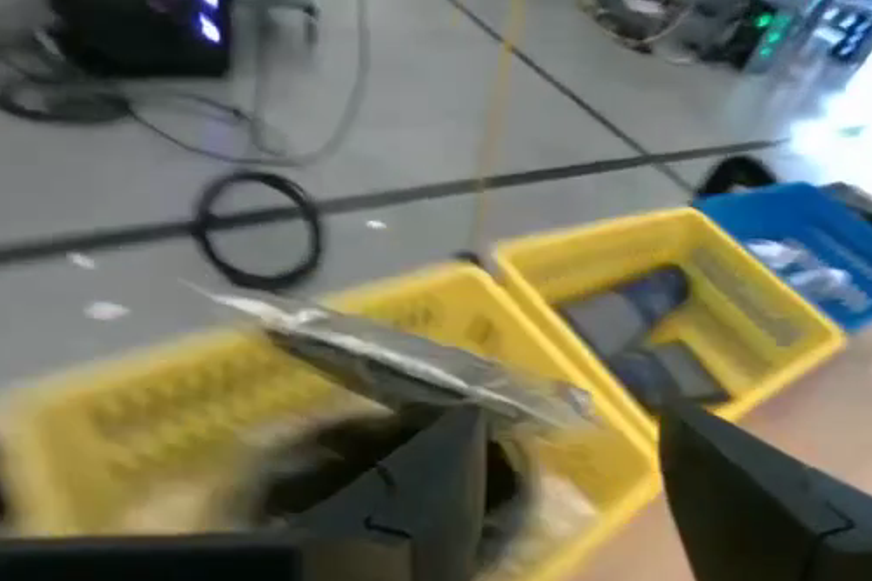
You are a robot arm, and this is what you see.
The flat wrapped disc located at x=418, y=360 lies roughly 8.5 cm from the fingertips.
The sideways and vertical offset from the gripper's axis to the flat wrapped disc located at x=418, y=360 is 4.2 cm to the left and 2.0 cm down.
